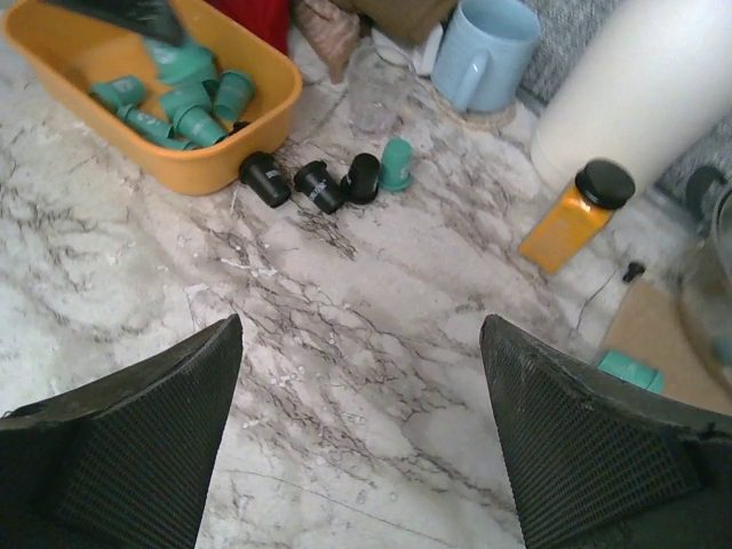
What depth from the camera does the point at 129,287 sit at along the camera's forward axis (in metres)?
0.344

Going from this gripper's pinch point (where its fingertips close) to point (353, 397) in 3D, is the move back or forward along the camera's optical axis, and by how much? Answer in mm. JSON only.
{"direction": "forward", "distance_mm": 184}

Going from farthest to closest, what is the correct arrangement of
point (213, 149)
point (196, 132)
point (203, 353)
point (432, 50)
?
point (432, 50) → point (196, 132) → point (213, 149) → point (203, 353)

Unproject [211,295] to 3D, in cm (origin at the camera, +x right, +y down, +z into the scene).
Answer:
(-12.4, 1.5, 35.3)

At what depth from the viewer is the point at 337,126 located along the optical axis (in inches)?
18.61

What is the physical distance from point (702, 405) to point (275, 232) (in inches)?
15.39

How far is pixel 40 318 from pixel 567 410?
0.362m

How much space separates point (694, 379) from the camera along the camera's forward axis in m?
0.382

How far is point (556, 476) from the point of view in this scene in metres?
0.090

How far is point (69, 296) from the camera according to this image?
13.07 inches

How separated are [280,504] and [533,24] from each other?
1.674 ft

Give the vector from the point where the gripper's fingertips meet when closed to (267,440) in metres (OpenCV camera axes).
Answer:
(-0.064, 0.095, 0.159)

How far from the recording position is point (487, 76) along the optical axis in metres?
0.465

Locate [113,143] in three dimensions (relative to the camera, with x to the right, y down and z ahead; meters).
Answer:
(-0.220, -0.116, 0.385)

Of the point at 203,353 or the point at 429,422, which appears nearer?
the point at 203,353

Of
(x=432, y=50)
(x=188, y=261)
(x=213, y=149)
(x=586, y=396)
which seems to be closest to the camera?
(x=586, y=396)

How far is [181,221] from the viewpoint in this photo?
38.1cm

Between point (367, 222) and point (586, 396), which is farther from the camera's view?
point (367, 222)

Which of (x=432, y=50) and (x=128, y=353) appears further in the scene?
(x=432, y=50)

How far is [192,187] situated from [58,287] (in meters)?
0.126

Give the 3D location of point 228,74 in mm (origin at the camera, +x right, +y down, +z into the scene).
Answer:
(-136, -197, 434)

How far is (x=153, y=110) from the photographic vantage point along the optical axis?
43.5 centimetres

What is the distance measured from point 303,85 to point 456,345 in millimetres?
330

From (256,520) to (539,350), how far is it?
0.818ft

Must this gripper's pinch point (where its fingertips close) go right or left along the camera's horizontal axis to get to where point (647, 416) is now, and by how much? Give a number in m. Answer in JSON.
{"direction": "right", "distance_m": 0.049}

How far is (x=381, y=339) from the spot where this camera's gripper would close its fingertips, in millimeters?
214

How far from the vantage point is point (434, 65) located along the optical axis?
50.9cm
